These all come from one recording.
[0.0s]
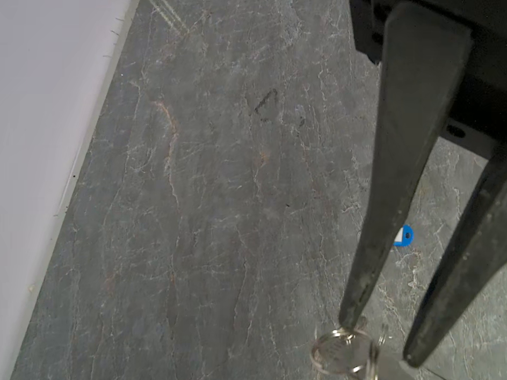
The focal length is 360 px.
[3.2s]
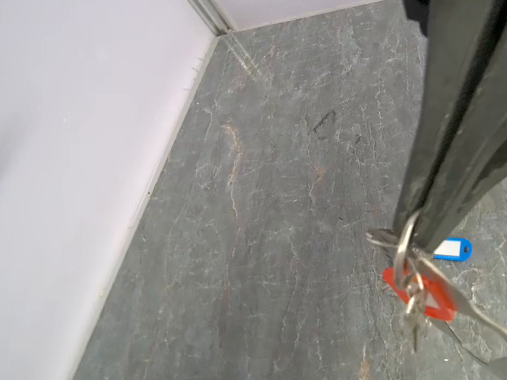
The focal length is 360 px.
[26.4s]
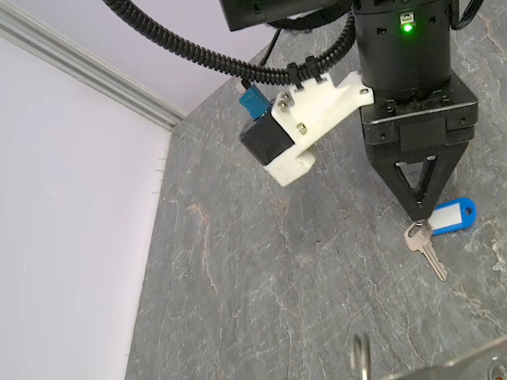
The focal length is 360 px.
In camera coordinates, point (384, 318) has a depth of 27 cm.
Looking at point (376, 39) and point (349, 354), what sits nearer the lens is point (376, 39).
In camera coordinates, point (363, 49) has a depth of 20 cm.
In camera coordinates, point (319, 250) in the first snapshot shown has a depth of 41 cm.
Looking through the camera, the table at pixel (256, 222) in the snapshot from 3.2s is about 51 cm away.
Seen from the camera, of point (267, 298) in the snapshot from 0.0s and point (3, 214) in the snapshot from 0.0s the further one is point (3, 214) in the snapshot from 0.0s.
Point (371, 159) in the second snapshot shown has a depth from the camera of 44 cm.
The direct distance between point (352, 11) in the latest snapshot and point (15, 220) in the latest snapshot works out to 56 cm.
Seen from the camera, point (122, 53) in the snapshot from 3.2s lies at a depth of 69 cm.
